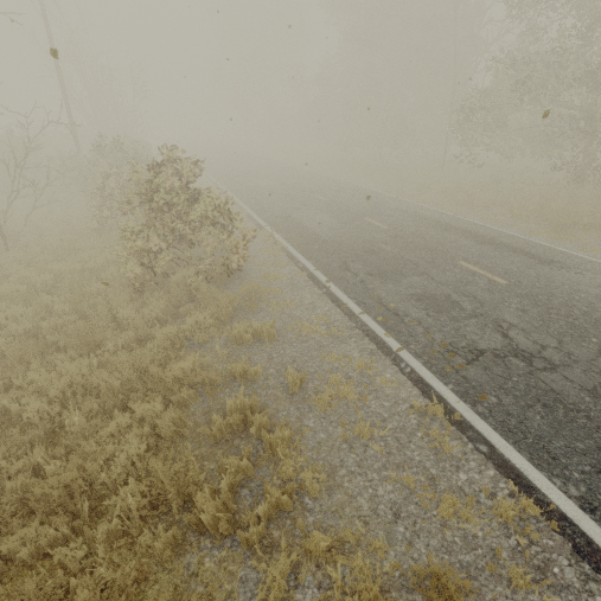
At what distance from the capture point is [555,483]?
4.45m

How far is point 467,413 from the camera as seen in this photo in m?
5.41

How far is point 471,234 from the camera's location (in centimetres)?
1242

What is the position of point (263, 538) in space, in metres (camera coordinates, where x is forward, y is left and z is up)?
(4.07, 0.39, -2.44)

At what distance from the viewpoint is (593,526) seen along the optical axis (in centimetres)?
403

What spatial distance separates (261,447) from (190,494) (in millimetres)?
1010

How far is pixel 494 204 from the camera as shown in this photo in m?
16.9

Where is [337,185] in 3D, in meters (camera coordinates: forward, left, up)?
(20.86, -2.01, 6.46)

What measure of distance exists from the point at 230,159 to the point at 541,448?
33.7 meters

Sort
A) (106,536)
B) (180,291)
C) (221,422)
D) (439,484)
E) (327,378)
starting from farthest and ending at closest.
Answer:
(180,291) > (327,378) > (221,422) > (439,484) > (106,536)

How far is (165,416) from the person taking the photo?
5301 millimetres

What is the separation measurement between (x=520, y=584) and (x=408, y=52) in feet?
92.7

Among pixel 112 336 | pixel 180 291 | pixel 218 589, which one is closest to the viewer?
pixel 218 589

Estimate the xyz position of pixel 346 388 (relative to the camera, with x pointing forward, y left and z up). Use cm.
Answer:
(605, -71, -135)

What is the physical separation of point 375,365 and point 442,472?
2.11m

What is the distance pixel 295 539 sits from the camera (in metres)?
4.05

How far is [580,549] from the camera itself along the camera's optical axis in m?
3.92

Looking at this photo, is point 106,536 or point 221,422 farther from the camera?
point 221,422

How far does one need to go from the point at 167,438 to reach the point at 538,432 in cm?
483

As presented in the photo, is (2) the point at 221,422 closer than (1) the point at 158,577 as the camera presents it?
No

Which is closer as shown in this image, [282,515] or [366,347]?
[282,515]

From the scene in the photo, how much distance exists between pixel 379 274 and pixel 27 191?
22.6 meters
